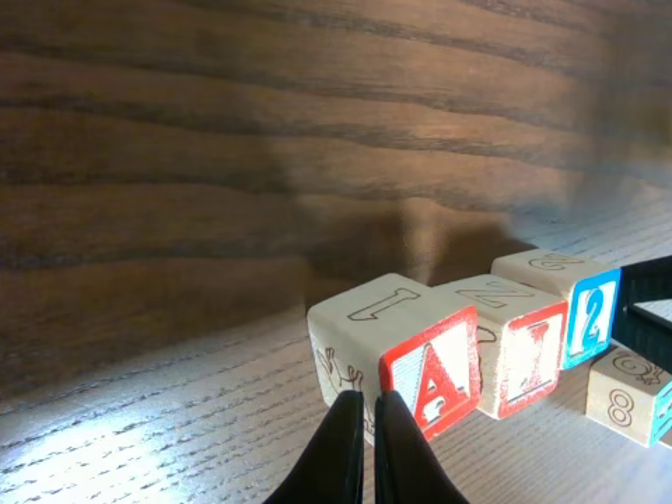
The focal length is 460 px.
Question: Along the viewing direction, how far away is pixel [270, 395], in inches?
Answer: Roughly 4.6 in.

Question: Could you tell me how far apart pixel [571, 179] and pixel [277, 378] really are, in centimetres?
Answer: Roughly 13.3 cm.

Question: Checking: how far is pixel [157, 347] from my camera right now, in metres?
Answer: Roughly 0.098 m.

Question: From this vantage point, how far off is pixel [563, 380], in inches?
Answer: Roughly 7.9 in.

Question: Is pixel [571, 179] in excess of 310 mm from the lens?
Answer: No.

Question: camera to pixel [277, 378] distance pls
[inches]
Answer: Roughly 4.6 in.

